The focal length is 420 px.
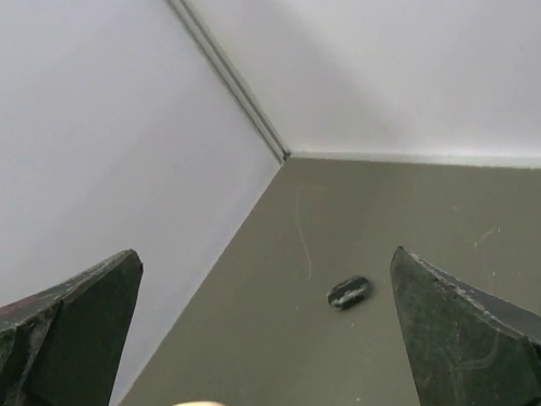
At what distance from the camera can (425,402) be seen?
0.379 ft

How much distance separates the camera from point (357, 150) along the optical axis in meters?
0.878

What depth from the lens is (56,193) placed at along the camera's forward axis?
691 millimetres

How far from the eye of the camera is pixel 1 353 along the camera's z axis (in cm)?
7.3

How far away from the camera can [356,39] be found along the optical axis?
0.668 metres

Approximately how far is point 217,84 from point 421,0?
45.8 cm

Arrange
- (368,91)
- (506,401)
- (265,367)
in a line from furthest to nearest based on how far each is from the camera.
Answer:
(368,91), (265,367), (506,401)

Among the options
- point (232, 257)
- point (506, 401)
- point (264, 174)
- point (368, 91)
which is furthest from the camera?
point (264, 174)

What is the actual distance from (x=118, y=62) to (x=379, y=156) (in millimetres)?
515

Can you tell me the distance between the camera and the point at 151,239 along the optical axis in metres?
0.823

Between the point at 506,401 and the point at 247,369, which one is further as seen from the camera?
the point at 247,369

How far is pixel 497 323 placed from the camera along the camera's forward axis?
8.4 cm

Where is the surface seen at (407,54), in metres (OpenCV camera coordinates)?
(0.209, -0.226, 0.639)

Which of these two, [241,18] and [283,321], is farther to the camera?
[241,18]

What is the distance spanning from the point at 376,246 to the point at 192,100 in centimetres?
46.2

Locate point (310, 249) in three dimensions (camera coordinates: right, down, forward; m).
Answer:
(0.072, 0.084, 0.761)

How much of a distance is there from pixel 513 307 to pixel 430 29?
58.3cm

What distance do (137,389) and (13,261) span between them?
1.000 ft

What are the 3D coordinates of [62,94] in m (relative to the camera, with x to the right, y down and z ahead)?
(-0.336, -0.175, 0.682)

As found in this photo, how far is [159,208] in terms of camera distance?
0.828 meters

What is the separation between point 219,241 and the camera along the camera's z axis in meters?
0.939

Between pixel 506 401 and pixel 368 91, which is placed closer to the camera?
pixel 506 401

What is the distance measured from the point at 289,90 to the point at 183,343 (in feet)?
1.737
